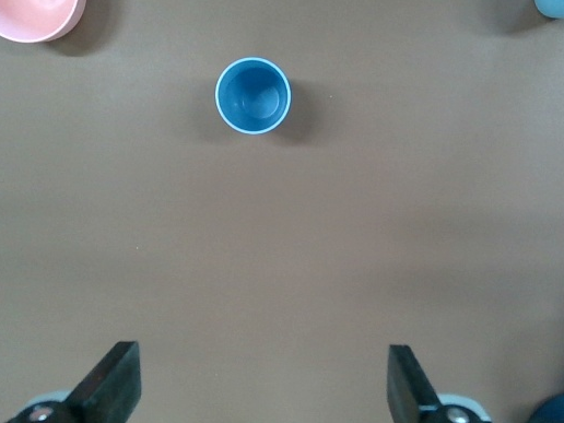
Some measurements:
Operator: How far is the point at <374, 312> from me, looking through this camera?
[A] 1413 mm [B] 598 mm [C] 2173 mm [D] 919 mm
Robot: B
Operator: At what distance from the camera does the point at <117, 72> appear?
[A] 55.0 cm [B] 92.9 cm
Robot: A
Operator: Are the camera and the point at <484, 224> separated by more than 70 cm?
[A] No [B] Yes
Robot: A
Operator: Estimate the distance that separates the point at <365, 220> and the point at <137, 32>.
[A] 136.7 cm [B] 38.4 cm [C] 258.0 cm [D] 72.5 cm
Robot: B
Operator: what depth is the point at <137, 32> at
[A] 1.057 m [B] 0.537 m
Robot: B
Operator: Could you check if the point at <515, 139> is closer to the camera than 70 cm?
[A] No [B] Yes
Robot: B
